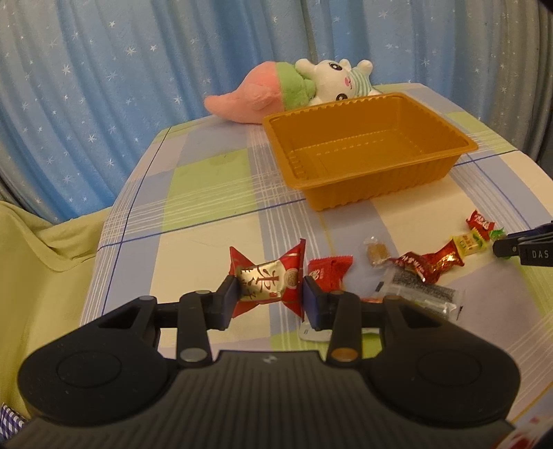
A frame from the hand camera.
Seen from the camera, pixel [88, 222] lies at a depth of 78.3 centimetres.
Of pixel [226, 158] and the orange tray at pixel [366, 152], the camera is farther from pixel [226, 158].
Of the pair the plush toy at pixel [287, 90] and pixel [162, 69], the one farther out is pixel [162, 69].
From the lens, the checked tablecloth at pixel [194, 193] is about 41.0 centimetres away.
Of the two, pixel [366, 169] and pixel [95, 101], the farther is pixel [95, 101].
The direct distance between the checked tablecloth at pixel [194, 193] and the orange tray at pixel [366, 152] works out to 29.1 centimetres.
